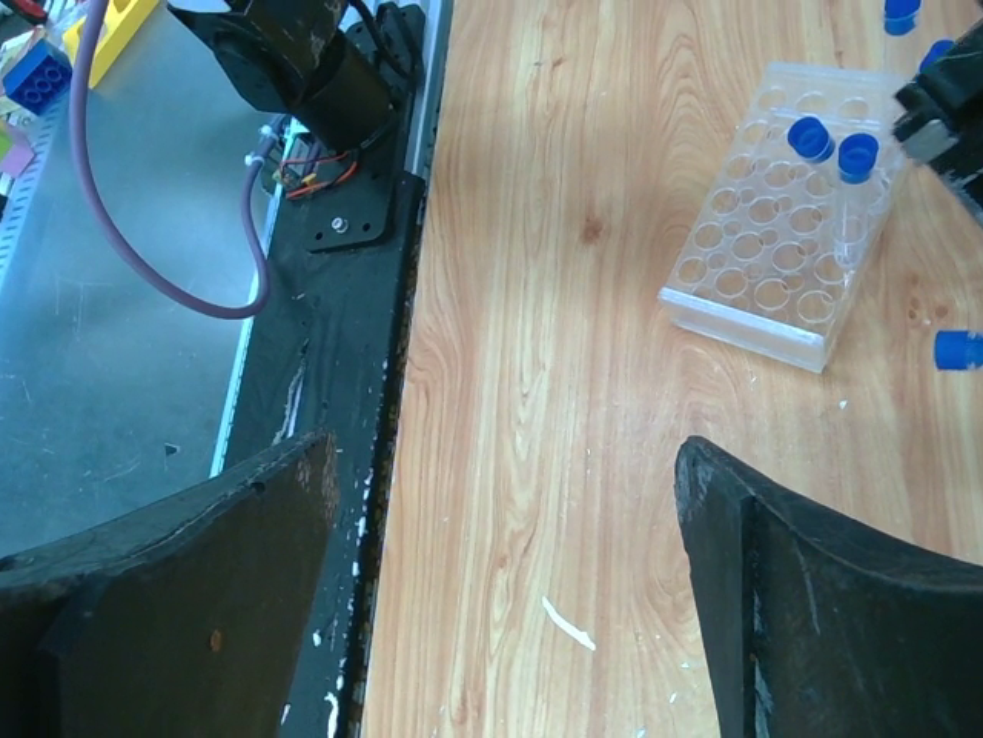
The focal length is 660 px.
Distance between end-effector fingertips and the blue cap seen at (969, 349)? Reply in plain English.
Distance is 14.4 centimetres.

